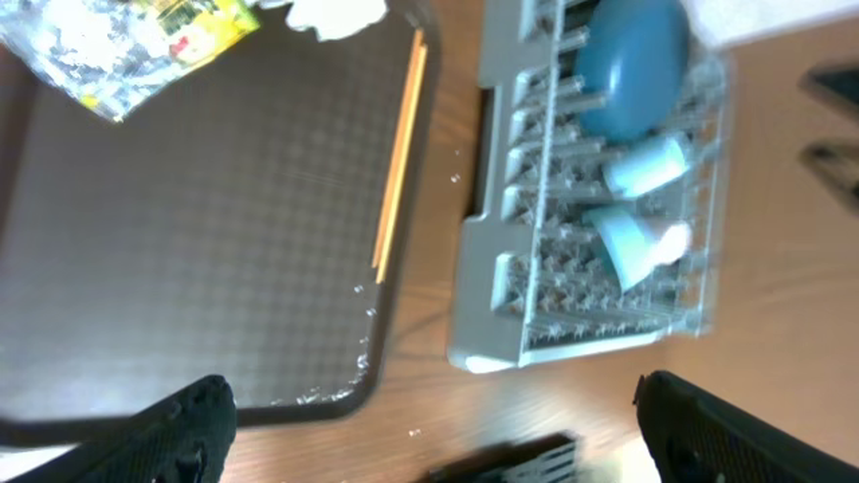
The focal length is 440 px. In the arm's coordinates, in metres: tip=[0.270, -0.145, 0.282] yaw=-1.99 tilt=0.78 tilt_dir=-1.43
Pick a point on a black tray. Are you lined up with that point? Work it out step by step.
Black tray: pixel (189, 222)
Going straight down, the gripper lands at: (174, 263)
Gap right in the image ≈ 0.012 m
Gap up in the image ≈ 0.030 m
Image right, in the arm's axes = (cos(yaw), sin(yaw)) = (cos(-1.99), sin(-1.99)) = (-0.407, -0.913)
Image up, in the arm's axes = (-sin(yaw), cos(yaw)) = (0.913, -0.407)
Move = gap right × image right + gap up × image up = 0.012 × (-0.407, -0.913) + 0.030 × (0.913, -0.407) = (0.023, -0.023) m
Target = tip + move = (0.270, -0.145) + (0.023, -0.023) = (0.293, -0.168) m
Distance to move = √(0.023² + (-0.023)²) = 0.033 m
Lined up (within 0.02 m)? 0.033 ≥ 0.02, so no
